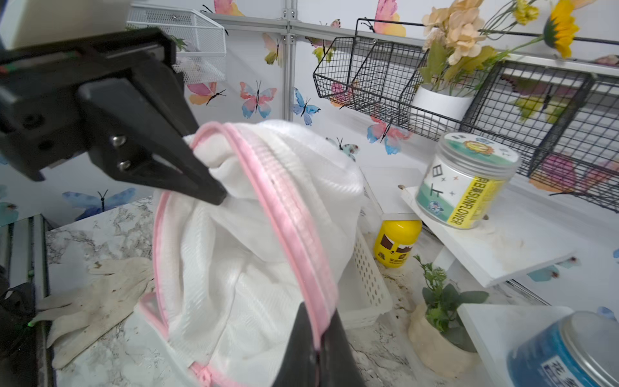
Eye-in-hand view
Q1. Quick one: is the blue jar at pixel (546, 364) leftward of the tool tip? Return JSON.
A1. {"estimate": false}

Q2. Please estimate the fingertips' distance from the bag at pixel (282, 227). Measure in centimetres. Return JSON.
A2. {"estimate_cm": 4.6}

Q3. if the hand moves 10 cm straight ahead, does it still fall short of the blue jar at pixel (546, 364)
Return JSON.
A3. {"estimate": false}

Q4. To line the tool tip up with the blue jar at pixel (546, 364), do you move up or down in the image? Return JSON.
A4. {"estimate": "down"}

